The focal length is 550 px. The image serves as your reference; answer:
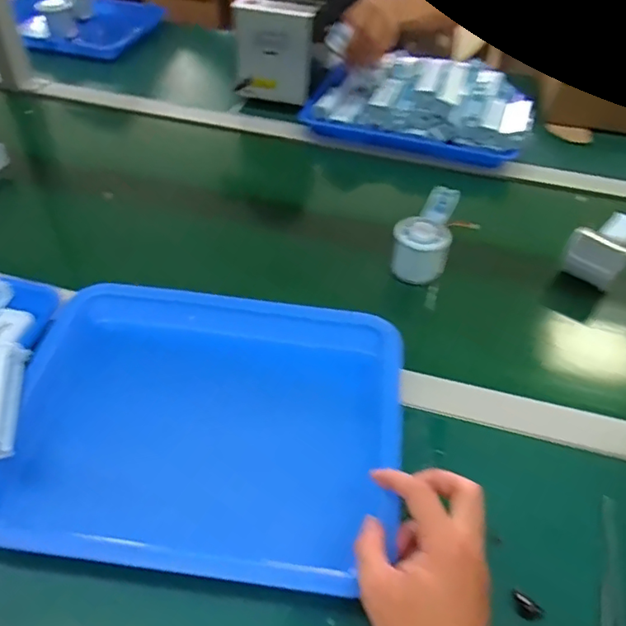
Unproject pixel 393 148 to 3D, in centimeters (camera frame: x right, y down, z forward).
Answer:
(12.5, -25.7, 86.4)

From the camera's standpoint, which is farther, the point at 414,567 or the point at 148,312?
the point at 148,312

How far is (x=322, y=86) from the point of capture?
37.42 inches

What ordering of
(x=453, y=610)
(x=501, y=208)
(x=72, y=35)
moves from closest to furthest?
(x=453, y=610)
(x=501, y=208)
(x=72, y=35)

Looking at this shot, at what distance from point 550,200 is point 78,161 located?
2.735 feet

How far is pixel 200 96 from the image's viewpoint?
121.1cm

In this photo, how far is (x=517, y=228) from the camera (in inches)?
34.56

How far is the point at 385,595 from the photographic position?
1.161 feet

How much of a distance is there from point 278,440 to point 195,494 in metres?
0.100

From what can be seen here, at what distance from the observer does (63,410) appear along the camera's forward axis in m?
0.509

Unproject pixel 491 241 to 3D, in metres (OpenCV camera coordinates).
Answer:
(0.289, -0.116, 0.897)

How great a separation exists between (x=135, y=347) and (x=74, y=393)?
0.226ft

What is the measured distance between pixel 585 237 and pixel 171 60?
924mm

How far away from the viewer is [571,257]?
2.104 ft

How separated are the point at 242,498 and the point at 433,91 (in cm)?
63.9

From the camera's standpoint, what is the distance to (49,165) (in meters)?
1.002

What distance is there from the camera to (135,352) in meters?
0.537

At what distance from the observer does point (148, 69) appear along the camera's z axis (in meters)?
1.132

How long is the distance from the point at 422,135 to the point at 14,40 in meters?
0.667

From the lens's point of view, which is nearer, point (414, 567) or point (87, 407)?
point (414, 567)

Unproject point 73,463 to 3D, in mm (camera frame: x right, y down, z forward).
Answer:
(-225, 141, 518)

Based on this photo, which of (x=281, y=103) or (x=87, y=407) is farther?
(x=281, y=103)

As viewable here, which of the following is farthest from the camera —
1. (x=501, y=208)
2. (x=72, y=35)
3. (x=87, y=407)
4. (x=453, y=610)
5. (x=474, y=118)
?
(x=72, y=35)
